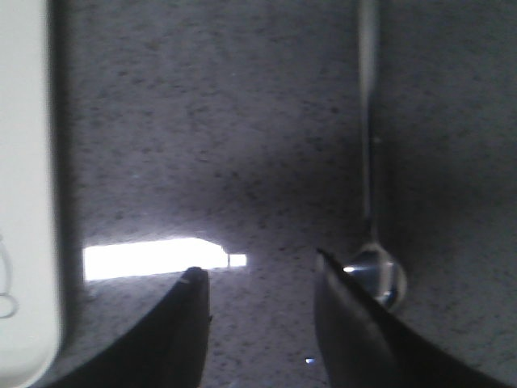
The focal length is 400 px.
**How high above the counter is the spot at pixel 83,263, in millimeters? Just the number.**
0

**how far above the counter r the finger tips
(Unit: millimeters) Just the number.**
91

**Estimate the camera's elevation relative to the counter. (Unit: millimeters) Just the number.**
205

